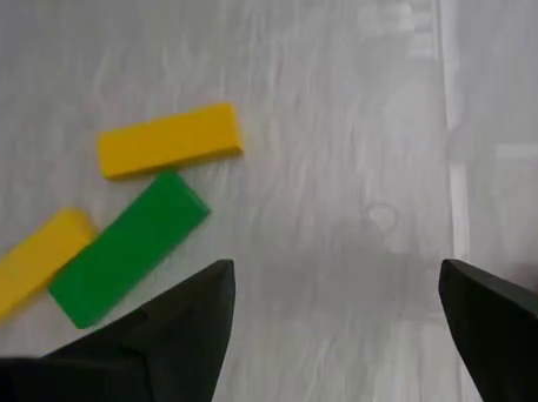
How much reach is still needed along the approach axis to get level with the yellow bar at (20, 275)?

8.3 centimeters

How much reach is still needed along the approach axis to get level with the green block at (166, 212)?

8.9 centimeters

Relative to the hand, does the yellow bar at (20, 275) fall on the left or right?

left

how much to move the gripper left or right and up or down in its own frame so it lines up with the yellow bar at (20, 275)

16.1 centimeters to the left; 4.9 centimeters down

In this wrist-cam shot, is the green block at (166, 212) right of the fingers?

no

